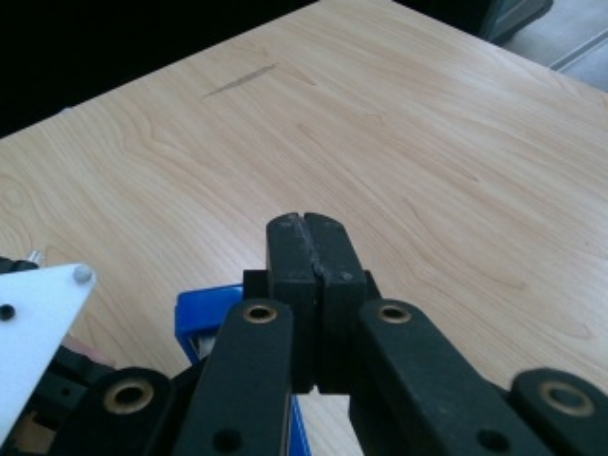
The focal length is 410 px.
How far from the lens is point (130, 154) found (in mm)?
338

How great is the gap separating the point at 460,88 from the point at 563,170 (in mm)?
121

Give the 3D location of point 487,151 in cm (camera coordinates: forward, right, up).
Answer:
(35.3, 15.0, 6.3)

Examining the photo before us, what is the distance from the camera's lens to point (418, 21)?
1.584ft

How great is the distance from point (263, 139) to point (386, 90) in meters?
0.14

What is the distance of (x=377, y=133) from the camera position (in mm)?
362

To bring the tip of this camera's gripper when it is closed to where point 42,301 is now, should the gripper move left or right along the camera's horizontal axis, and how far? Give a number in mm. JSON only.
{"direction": "left", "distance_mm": 74}

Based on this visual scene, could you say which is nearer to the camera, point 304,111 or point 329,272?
point 329,272

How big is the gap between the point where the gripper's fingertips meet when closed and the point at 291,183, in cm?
21.5

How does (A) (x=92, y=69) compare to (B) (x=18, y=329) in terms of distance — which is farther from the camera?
(A) (x=92, y=69)

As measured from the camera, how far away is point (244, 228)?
29.5 centimetres

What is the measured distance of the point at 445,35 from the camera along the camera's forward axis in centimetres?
46.6

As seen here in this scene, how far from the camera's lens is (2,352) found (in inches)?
3.93

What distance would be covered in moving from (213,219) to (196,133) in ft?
0.33

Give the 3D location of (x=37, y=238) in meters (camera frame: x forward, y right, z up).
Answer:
(0.283, -0.194, -0.008)

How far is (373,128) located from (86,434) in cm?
34.8

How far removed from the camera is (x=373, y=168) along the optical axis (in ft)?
1.10

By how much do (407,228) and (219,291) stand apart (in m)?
0.22

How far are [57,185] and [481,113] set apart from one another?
1.208 feet

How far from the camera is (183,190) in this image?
315 millimetres

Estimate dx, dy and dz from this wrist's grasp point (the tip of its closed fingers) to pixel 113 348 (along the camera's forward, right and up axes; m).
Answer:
(0.124, -0.113, -0.066)

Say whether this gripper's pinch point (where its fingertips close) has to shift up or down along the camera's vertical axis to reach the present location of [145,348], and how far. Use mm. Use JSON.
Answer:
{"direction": "down", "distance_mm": 66}

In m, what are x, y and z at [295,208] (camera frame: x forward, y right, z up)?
(0.309, -0.007, 0.015)

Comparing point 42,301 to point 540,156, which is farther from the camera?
point 540,156

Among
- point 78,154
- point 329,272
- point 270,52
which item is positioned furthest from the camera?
point 270,52

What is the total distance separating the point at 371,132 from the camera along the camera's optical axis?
14.32 inches

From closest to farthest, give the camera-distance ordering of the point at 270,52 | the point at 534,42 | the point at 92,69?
the point at 270,52 < the point at 92,69 < the point at 534,42
